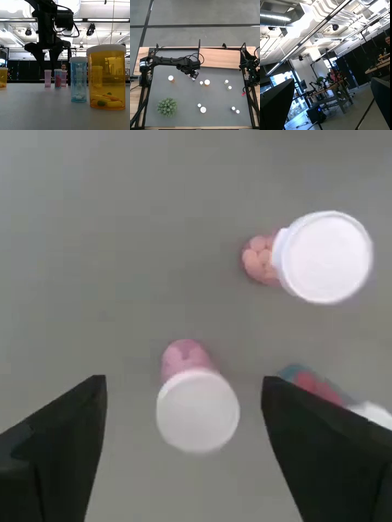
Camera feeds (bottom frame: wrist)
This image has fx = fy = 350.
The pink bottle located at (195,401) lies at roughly 11 centimetres from the camera.
